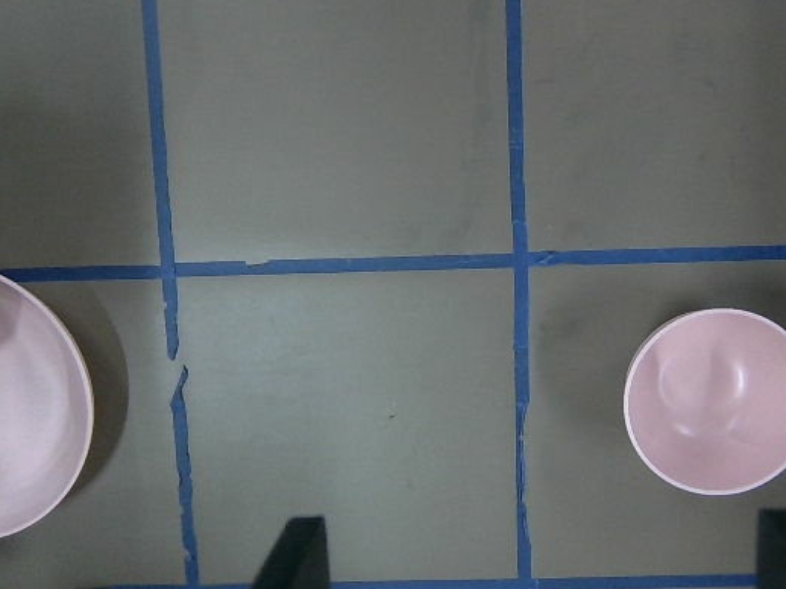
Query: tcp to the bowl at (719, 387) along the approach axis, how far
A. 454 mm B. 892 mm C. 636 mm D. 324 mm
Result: D
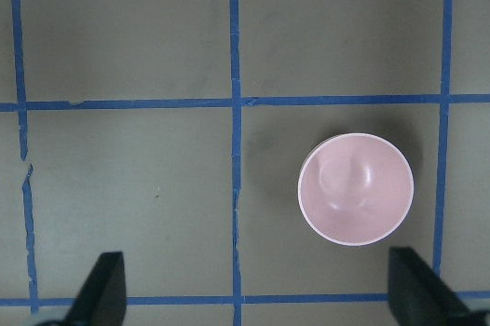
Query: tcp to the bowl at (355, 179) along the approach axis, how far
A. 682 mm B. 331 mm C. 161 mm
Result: B
